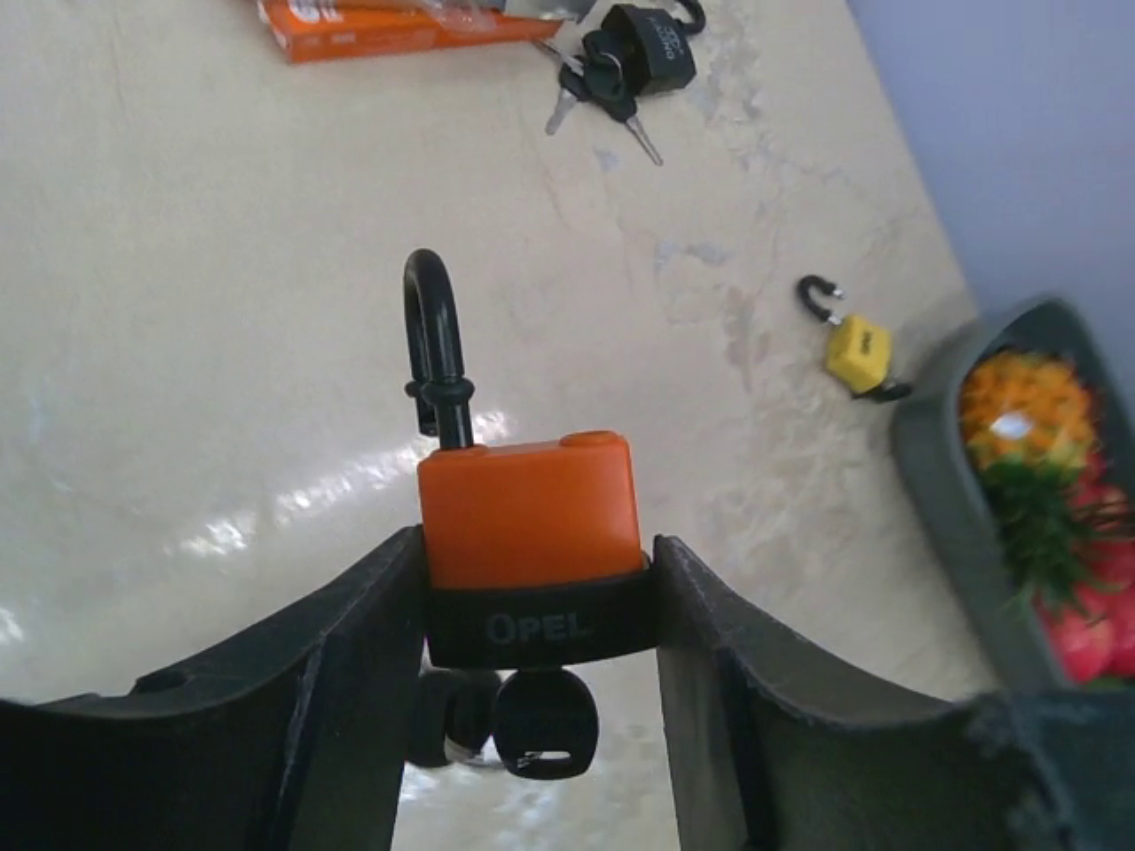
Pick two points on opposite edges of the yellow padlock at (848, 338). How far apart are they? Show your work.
Actual size ~ 4.1 cm
Edges: (827, 347), (880, 327)
Size in pixels = sqrt((880 - 827)**2 + (347 - 327)**2) = 57 px
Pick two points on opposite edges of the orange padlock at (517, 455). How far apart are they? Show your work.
Actual size ~ 4.0 cm
Edges: (418, 464), (628, 446)
Size in pixels = sqrt((628 - 418)**2 + (464 - 446)**2) = 211 px
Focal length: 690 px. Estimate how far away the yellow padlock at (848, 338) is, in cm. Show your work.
Distance = focal length * actual size / size in pixels = 690 * 4.1 / 57 = 49.6 cm
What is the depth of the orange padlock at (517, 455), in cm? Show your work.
Distance = focal length * actual size / size in pixels = 690 * 4.0 / 211 = 13.1 cm
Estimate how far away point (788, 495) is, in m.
0.465
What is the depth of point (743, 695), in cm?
7.0
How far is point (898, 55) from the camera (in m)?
0.649
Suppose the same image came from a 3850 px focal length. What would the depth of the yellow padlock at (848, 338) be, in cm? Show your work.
Distance = focal length * actual size / size in pixels = 3850 * 4.1 / 57 = 276.9 cm
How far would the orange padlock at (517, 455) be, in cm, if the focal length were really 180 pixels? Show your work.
Distance = focal length * actual size / size in pixels = 180 * 4.0 / 211 = 3.4 cm
